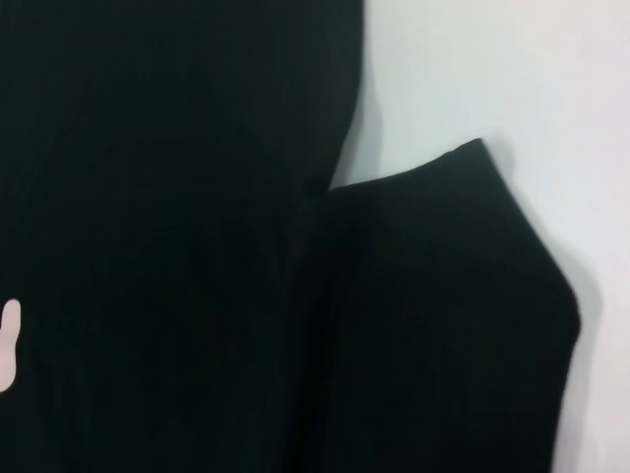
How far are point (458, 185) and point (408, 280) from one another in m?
0.043

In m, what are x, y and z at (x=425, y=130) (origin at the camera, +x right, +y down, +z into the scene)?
(0.045, -0.046, 0.256)

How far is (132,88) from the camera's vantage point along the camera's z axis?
13.23 inches

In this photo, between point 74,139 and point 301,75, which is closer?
point 301,75

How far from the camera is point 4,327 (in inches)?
12.24

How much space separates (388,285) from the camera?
9.36 inches

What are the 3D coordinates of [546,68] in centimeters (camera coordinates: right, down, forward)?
(9.1, -6.8, 24.3)

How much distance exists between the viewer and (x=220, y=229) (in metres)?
0.280

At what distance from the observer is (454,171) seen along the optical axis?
0.243 metres

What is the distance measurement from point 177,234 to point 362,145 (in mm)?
99

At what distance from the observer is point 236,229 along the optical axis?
277 mm

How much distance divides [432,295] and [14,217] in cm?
24.2

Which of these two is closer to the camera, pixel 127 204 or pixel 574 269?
pixel 574 269

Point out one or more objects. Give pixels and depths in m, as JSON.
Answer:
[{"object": "sleeve", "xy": [443, 326], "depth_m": 0.224}]

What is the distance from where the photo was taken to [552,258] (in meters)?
0.217

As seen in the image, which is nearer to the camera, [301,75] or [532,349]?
[532,349]

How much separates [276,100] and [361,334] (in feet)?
0.415

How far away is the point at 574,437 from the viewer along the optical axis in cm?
19.6
